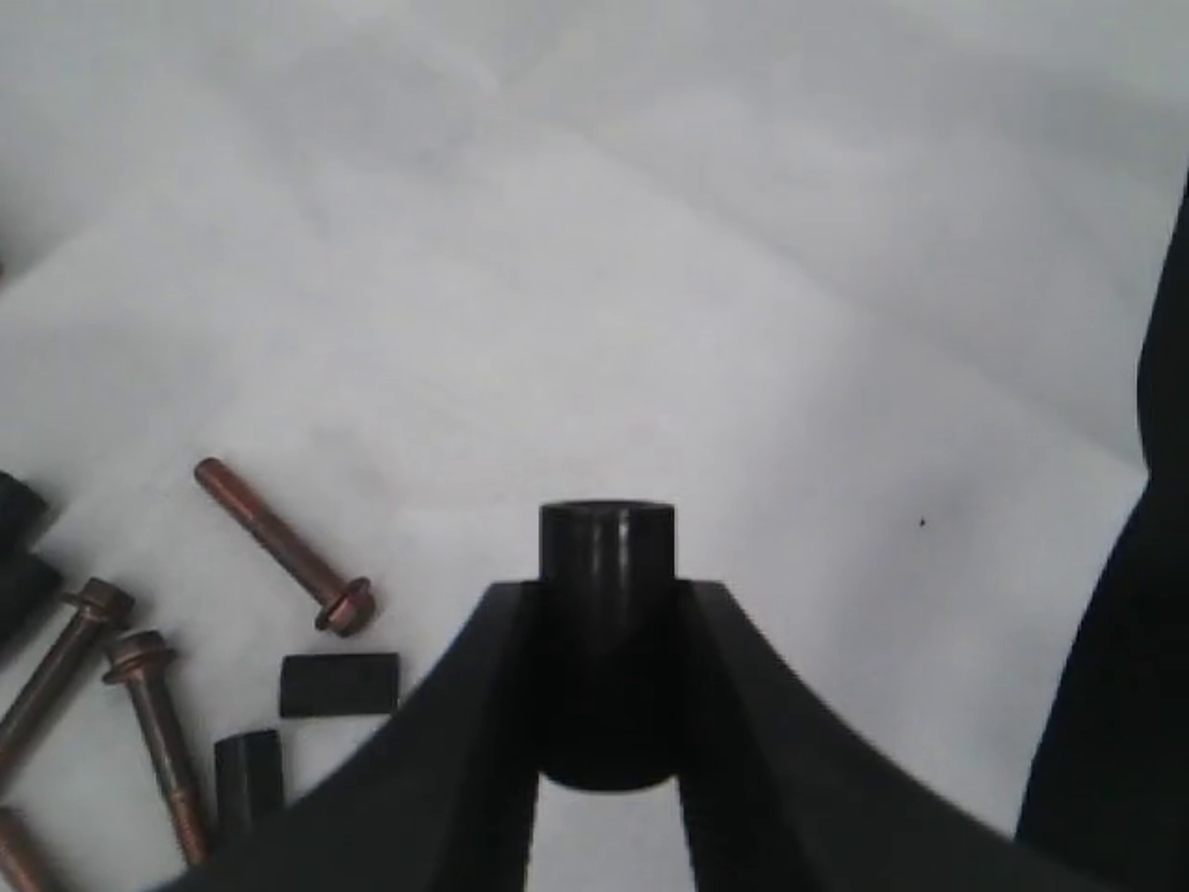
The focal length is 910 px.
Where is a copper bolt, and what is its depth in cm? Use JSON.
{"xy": [348, 603], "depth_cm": 28.0}
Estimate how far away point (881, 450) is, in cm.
36.9
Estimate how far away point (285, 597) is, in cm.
29.4
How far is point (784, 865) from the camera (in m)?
0.061
